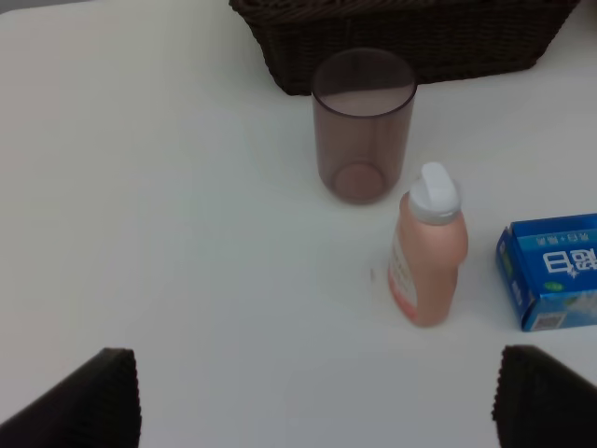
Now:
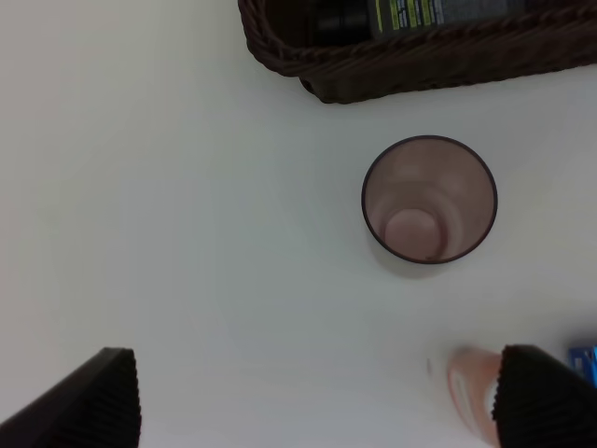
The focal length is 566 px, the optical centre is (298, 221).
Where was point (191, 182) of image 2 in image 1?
[168, 143]
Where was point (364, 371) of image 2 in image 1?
[313, 279]
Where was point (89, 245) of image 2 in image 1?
[67, 185]
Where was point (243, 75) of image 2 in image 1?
[220, 78]
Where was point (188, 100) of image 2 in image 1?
[173, 91]
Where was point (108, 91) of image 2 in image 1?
[106, 85]
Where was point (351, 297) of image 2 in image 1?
[303, 223]
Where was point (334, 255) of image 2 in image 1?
[289, 193]
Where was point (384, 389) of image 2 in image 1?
[332, 293]
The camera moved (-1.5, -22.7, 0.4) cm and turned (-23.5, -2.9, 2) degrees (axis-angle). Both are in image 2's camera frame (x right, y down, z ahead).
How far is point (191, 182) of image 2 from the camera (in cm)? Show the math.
In image 1: (168, 143)
Lens distortion: small
Without the rotation = (168, 143) rotated by (23.5, 2.9, -2) degrees = (173, -116)
Parallax in y = -116 − 182 = -298 px
Pixels from centre = -116 − 221 = -337 px
Depth = (focal length × move down − pixels from centre × move ahead) ÷ parallax = (566 × (-22.7) − (-337) × 0.4) ÷ (-298) = (-12848.2 − (-134.8)) ÷ (-298) = -12713.4 ÷ (-298) = 42.7 cm
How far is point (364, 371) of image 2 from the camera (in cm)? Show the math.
In image 1: (313, 279)
Lens distortion: small
Without the rotation = (313, 279) rotated by (23.5, 2.9, -2) degrees = (341, 40)
Parallax in y = 40 − 371 = -331 px
Pixels from centre = 40 − 221 = -181 px
Depth = (focal length × move down − pixels from centre × move ahead) ÷ parallax = (566 × (-22.7) − (-181) × 0.4) ÷ (-331) = (-12848.2 − (-72.4)) ÷ (-331) = -12775.8 ÷ (-331) = 38.6 cm
